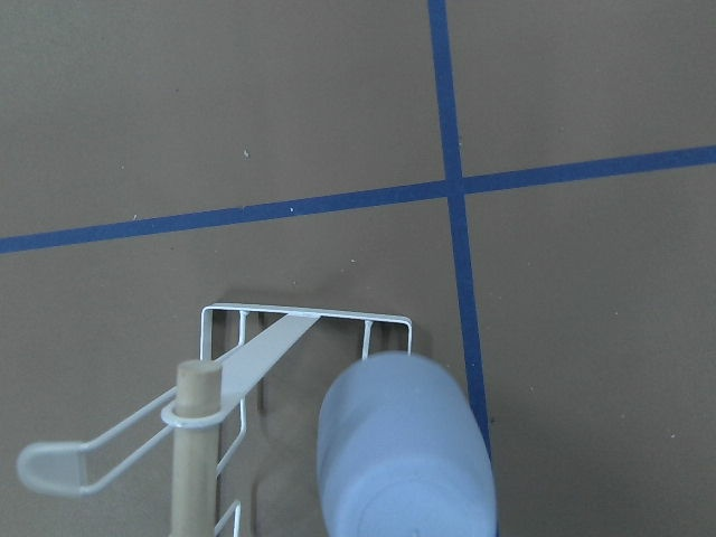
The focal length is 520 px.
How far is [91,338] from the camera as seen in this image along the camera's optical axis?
0.348 m

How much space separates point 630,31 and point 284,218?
0.224 metres

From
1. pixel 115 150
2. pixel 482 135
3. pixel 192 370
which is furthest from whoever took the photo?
pixel 115 150

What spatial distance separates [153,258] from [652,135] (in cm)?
30.9

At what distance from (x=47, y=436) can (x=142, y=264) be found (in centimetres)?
14.3

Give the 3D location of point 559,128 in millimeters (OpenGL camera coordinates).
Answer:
(115, 82, -298)

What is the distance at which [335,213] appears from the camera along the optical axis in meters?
0.319

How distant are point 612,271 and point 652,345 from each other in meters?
0.049

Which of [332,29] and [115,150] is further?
[115,150]

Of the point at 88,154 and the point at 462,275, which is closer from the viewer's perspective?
the point at 462,275

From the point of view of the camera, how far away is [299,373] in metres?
0.331

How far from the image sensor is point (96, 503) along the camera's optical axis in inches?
14.20

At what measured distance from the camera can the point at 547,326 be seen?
0.310 meters

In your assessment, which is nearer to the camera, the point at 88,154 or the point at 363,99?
the point at 363,99

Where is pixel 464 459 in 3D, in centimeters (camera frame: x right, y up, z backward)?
(4.1, -7.3, -20.1)

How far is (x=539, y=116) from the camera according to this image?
0.299m

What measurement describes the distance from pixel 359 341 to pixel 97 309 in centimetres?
17.6

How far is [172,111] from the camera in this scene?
32.6 cm

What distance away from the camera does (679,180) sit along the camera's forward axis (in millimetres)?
292

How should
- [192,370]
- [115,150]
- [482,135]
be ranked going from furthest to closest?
[115,150]
[482,135]
[192,370]

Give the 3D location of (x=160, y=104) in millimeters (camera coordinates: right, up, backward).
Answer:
(-124, 105, -326)

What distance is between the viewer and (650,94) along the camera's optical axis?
290mm

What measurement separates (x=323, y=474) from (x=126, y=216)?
0.711 ft
